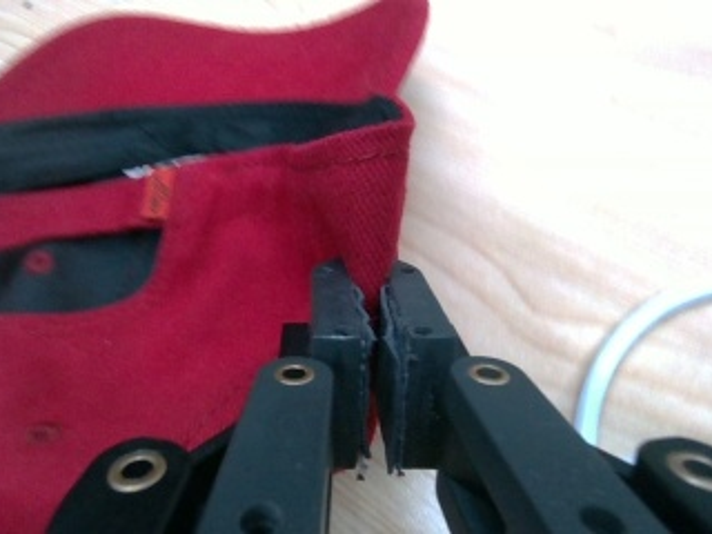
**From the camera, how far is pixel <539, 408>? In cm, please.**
6.5 centimeters.

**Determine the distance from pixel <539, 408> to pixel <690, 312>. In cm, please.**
11.2 centimeters.

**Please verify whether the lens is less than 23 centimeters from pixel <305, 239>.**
Yes.

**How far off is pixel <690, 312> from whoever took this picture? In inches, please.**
5.8 inches.

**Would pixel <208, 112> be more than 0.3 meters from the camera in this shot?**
No.

